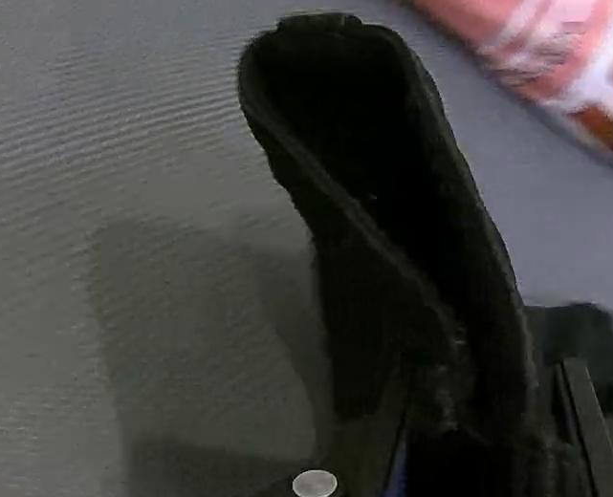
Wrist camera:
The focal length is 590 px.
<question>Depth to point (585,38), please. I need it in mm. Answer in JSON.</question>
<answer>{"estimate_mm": 438}</answer>
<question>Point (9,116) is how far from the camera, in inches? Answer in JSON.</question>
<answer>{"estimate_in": 10.4}</answer>
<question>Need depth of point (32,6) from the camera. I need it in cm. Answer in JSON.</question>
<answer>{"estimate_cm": 30.1}</answer>
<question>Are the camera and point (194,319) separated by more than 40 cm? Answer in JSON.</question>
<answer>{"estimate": false}</answer>
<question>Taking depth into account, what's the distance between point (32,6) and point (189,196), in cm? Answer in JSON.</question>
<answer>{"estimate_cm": 15.5}</answer>
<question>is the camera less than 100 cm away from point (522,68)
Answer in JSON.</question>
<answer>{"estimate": true}</answer>
